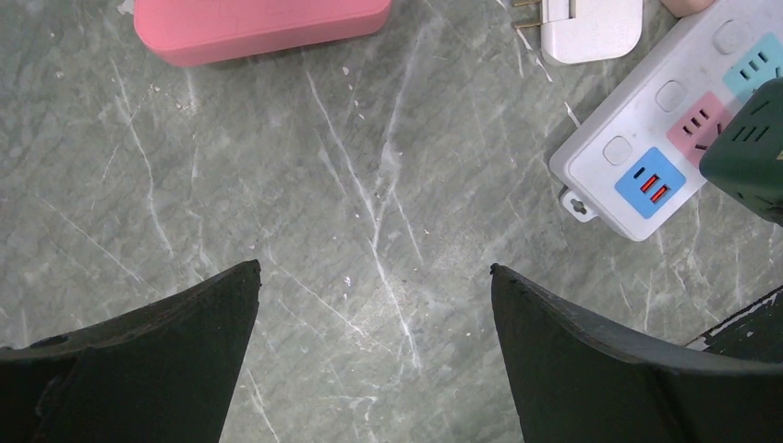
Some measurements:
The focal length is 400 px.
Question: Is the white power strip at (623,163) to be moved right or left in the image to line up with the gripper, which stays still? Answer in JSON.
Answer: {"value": "left"}

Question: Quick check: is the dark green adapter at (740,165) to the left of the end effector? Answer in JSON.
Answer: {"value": false}

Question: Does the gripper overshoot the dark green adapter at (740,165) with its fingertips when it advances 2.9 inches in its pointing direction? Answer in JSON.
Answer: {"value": true}

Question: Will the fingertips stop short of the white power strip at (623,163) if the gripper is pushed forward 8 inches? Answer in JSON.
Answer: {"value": false}

